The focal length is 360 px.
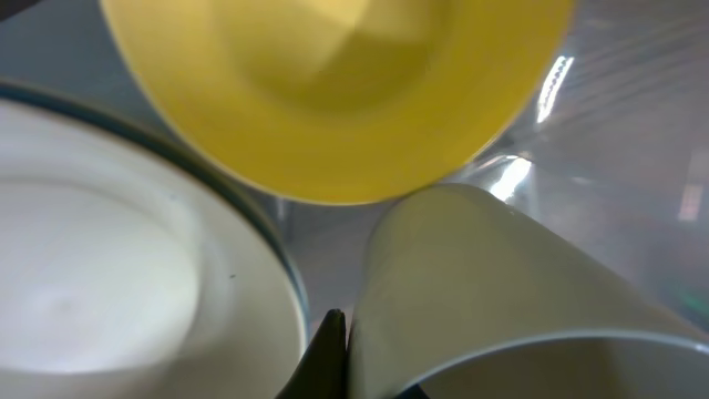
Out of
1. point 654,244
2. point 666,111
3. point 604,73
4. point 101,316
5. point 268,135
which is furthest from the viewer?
point 654,244

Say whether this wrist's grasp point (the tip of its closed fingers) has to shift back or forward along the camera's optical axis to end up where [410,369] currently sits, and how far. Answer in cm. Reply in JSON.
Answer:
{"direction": "back", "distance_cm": 3.5}

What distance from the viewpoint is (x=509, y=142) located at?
0.667ft

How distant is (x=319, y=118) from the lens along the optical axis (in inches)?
5.43

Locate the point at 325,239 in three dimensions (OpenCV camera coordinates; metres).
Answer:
(-0.018, 0.022, 0.205)

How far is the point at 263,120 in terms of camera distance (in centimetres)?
12.7

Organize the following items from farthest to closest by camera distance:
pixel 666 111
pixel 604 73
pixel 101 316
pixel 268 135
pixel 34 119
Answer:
pixel 666 111, pixel 604 73, pixel 101 316, pixel 268 135, pixel 34 119

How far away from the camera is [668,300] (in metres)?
0.321

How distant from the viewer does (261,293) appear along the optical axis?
159 millimetres

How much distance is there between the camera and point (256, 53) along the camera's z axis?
4.99 inches

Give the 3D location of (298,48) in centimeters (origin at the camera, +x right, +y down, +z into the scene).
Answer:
(-2.1, -5.5, 13.0)

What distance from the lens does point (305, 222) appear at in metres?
0.196

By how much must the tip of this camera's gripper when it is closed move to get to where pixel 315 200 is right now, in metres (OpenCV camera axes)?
(-0.011, -0.034, 0.015)

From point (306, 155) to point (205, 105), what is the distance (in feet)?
0.115

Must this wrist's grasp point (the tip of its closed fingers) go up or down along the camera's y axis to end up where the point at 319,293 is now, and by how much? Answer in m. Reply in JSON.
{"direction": "down", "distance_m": 0.024}

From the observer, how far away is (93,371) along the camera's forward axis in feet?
0.593

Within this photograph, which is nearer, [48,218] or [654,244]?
[48,218]

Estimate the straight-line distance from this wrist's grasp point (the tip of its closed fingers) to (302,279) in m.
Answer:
0.124

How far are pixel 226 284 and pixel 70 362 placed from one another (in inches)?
3.44

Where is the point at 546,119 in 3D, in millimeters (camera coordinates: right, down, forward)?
(108, -46, 202)

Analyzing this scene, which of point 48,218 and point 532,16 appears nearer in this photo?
point 532,16

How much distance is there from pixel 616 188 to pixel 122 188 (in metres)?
0.284

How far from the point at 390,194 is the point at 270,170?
0.038 metres

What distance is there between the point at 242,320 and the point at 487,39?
6.32 inches

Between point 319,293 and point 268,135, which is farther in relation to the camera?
point 319,293

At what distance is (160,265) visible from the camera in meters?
0.164

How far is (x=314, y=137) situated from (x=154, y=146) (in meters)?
0.052
